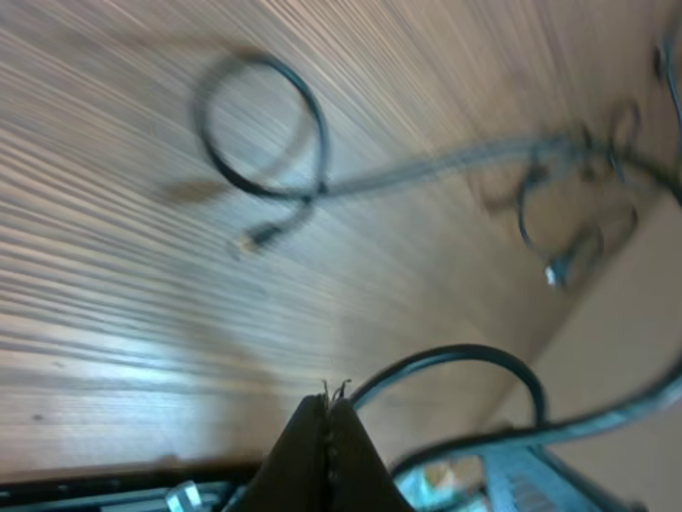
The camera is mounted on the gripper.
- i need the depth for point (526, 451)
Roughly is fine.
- Roughly 18 centimeters.
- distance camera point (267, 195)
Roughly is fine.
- Depth: 32 centimeters.
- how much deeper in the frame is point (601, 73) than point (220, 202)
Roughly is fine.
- 20 centimeters farther.
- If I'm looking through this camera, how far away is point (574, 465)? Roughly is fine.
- The camera is 82 centimeters from point (574, 465).
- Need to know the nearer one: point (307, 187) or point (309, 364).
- Should be point (307, 187).
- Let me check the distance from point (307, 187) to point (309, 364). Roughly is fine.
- Close to 19 centimeters.
